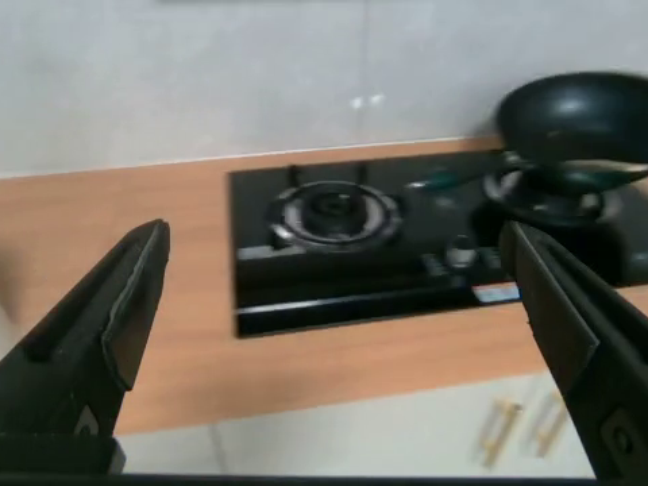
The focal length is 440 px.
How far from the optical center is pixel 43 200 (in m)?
0.723

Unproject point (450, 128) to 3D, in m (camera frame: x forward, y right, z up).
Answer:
(0.962, 0.271, 0.246)

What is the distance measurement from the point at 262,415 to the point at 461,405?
0.229 metres

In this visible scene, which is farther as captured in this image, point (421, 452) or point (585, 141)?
point (585, 141)

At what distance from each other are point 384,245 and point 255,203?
22.4cm

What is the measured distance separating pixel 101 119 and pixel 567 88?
2.794 ft

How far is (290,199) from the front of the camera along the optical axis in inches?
28.38

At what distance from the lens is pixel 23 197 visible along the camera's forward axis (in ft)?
2.395

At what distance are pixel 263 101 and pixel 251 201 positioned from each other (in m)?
0.232

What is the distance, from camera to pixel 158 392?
0.453m

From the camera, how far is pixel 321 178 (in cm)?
79.3

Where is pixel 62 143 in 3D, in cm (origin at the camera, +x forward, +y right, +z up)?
(80.9, -49.5, 18.8)

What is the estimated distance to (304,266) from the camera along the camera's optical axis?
61.3cm

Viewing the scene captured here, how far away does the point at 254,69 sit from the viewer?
31.49 inches

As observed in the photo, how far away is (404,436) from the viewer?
529 millimetres

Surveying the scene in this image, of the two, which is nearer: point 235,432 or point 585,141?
point 235,432

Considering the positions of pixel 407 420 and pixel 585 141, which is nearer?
pixel 407 420

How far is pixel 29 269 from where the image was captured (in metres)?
0.592

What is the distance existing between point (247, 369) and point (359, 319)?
14.9cm

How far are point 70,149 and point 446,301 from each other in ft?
2.401

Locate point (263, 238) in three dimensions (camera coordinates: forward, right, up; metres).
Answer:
(0.656, -0.090, 0.007)
